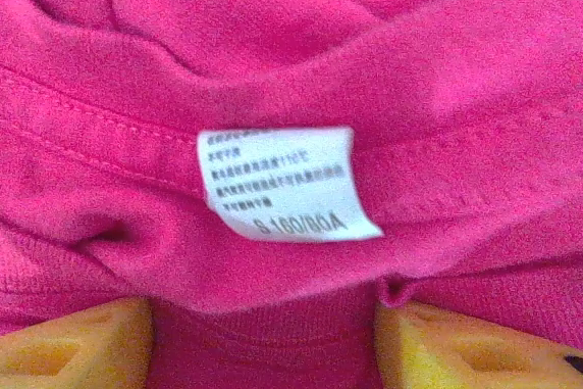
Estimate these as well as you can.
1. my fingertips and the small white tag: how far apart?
4.1 centimetres.
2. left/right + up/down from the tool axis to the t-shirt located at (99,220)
Left 3.2 centimetres / up 2.9 centimetres.
